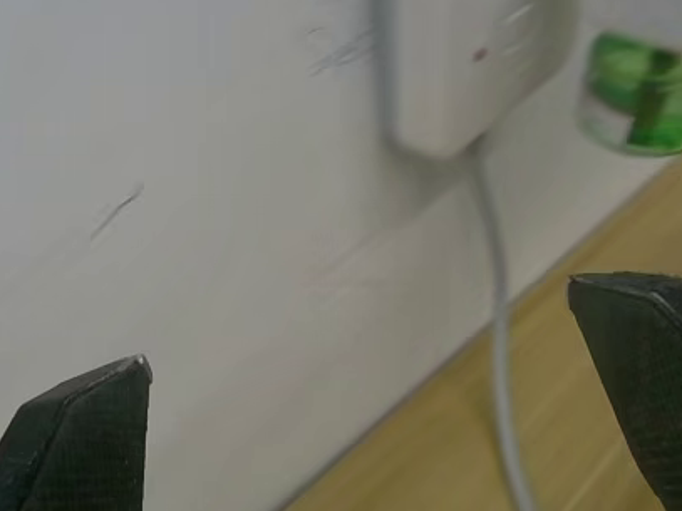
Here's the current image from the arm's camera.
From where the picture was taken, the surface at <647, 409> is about 84 mm away.
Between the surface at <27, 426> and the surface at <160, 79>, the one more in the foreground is the surface at <27, 426>.
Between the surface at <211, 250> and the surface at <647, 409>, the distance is 168 mm.
